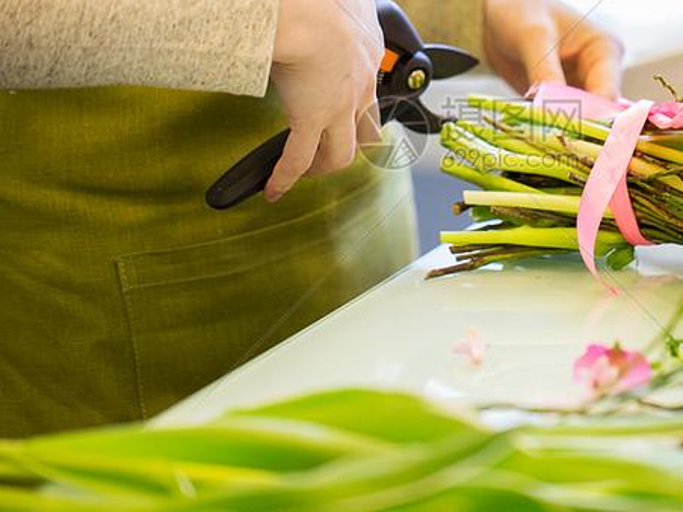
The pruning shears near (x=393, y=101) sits 109 centimeters from the camera.
